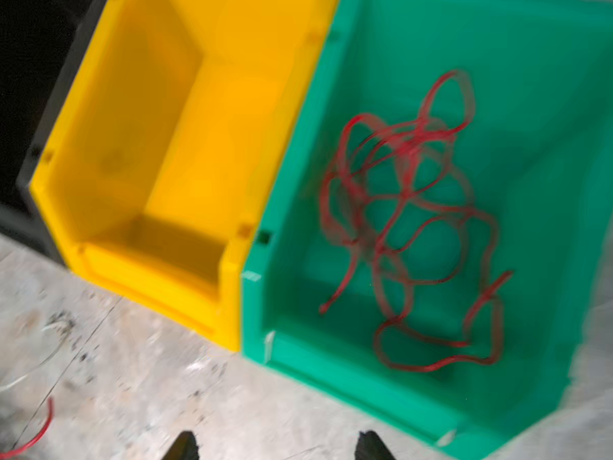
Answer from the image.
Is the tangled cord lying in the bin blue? No, it's red.
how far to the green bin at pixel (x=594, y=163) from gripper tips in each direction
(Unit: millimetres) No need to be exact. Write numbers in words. one hundred fourteen millimetres right; fifty-nine millimetres up; sixty millimetres forward
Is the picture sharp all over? No, the picture is somewhat blurry, especially around parts of the tangled cord.
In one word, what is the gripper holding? Nothing
